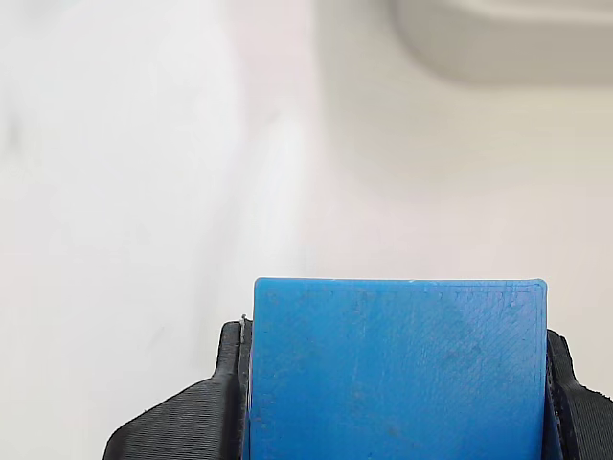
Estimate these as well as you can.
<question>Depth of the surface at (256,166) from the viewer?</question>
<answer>Looks like 0.298 m.</answer>
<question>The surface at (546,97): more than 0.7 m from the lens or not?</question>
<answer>no</answer>
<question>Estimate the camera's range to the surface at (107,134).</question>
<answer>That's 0.301 m.</answer>
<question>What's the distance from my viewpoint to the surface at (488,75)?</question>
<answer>It's 0.314 m away.</answer>
